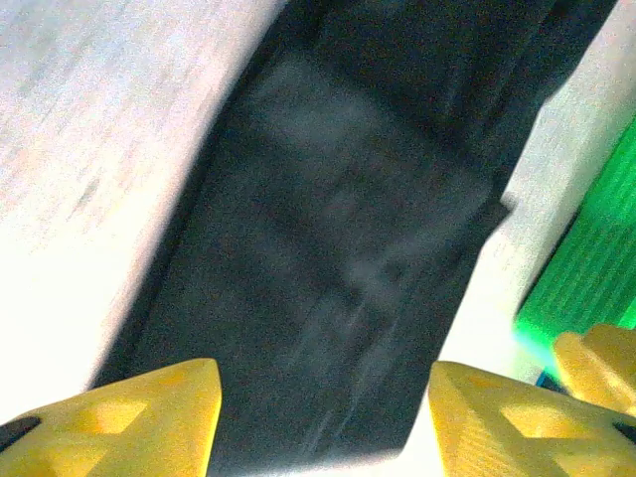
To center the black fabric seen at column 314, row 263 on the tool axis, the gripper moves 5 millimetres left and 28 millimetres down.
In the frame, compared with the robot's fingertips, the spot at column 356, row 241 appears higher.
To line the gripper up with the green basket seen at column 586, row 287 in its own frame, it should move 260 millimetres right and 143 millimetres down.
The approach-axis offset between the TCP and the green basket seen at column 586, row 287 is 252 millimetres.
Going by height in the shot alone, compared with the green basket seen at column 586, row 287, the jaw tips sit lower.
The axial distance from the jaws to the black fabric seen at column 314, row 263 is 101 millimetres.
